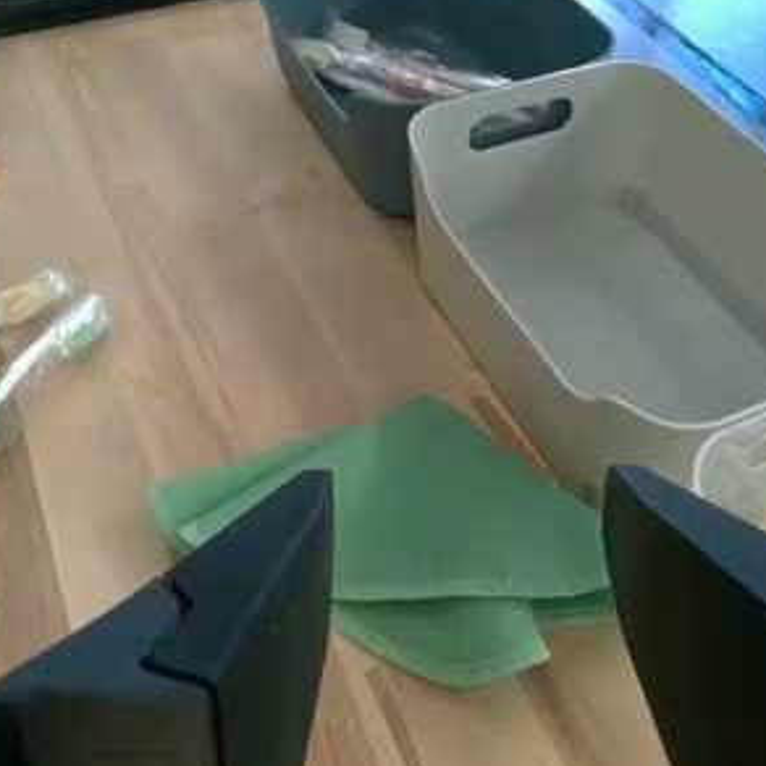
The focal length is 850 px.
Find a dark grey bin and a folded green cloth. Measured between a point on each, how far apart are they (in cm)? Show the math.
Dark grey bin: pixel (363, 142), depth: about 40.7 cm
Folded green cloth: pixel (386, 533), depth: about 31.1 cm
Difference in the image plane: about 16.7 cm
Depth difference = 40.7 - 31.1 = 9.6 cm
Distance = sqrt(difference in the image plane^2 + depth difference^2) = sqrt(16.7^2 + 9.6^2) = 19.3 cm
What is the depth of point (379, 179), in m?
0.42
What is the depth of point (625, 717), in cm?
28.1
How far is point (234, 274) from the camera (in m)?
0.42
